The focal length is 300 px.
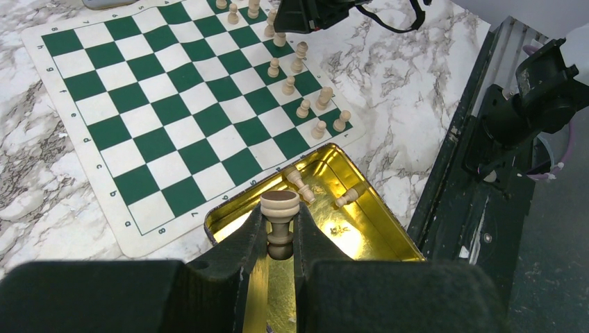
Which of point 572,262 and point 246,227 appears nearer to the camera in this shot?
point 246,227

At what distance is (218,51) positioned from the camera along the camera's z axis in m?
0.426

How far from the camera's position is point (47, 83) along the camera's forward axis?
35.4cm

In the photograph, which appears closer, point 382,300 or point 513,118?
point 382,300

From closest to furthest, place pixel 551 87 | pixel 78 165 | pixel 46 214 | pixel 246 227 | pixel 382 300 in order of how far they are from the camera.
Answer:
1. pixel 382 300
2. pixel 246 227
3. pixel 46 214
4. pixel 78 165
5. pixel 551 87

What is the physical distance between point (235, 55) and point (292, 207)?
1.190ft

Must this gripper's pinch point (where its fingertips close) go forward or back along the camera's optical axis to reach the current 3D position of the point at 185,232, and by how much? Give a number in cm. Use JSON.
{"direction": "forward", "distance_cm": 17.1}

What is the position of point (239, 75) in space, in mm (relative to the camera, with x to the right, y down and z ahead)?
(-80, -132, 418)

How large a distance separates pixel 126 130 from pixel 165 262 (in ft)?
1.221

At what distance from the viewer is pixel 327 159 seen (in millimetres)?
366

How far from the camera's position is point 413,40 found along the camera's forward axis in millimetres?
533

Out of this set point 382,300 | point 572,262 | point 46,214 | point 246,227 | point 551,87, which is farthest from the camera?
point 572,262

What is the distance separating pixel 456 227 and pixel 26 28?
0.611m

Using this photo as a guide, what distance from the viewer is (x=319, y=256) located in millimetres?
81

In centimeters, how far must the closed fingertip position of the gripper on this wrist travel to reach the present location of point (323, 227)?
21.2

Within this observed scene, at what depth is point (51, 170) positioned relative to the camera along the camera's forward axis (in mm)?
317

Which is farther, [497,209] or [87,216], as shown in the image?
[497,209]

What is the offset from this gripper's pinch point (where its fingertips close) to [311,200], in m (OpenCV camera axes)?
(0.024, 0.017, 0.201)

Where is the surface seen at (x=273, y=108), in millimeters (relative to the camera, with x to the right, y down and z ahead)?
(-33, -83, 407)

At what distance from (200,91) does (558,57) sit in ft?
1.445

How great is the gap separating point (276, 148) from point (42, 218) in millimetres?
255

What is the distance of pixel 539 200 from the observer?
44.0 centimetres

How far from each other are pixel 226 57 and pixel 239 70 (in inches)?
1.16

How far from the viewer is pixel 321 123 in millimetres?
382

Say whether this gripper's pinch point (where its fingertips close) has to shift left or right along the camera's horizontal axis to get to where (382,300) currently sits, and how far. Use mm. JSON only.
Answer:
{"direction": "right", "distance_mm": 16}

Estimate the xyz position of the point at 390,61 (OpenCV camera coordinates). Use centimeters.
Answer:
(15.5, -18.1, 49.8)

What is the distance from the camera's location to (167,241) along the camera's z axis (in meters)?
0.313
